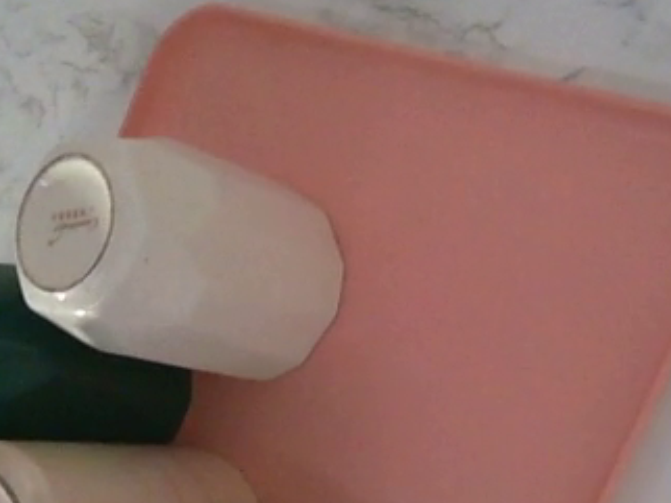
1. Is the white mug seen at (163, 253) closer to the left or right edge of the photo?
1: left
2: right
1
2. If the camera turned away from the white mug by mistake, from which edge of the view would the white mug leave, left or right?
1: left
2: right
1
